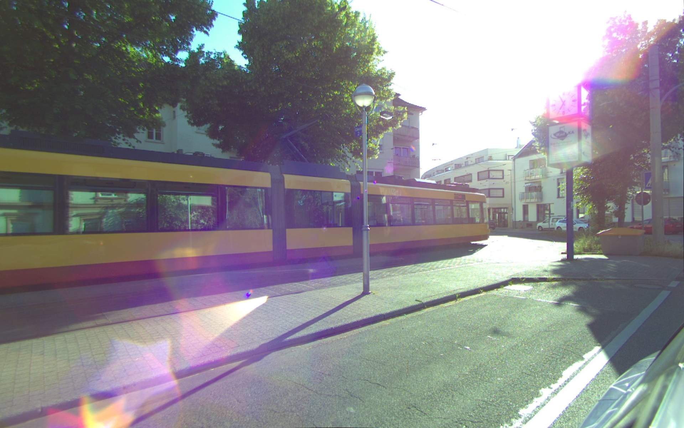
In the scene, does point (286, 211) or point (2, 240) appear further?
point (286, 211)

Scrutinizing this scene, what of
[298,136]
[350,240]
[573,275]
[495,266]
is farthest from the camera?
[298,136]

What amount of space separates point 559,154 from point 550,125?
998 mm

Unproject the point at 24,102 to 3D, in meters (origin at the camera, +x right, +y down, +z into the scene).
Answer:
(-9.75, -3.23, 11.03)

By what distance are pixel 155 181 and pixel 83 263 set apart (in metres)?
2.37

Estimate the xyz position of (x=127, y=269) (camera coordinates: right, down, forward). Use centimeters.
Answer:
(-500, 137, 841)

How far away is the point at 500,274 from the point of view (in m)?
8.55

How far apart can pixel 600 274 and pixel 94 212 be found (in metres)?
12.0

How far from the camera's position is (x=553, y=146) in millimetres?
11552

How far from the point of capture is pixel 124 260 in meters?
8.39

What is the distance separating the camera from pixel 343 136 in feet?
63.1

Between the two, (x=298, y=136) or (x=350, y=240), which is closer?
(x=350, y=240)

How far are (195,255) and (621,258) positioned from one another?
13.2 m

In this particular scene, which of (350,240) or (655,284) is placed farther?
(350,240)

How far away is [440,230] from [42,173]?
49.8 ft

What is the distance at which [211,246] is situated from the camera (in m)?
9.77

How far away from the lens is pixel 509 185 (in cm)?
5916

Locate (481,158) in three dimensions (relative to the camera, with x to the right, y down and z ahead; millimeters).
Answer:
(26334, -9012, 64767)

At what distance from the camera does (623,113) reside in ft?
55.0

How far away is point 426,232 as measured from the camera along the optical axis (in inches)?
651

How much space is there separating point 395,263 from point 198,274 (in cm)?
616

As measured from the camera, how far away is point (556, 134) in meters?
11.5

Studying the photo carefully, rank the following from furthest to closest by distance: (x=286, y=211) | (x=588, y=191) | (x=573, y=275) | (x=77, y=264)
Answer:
(x=588, y=191) > (x=286, y=211) > (x=573, y=275) > (x=77, y=264)
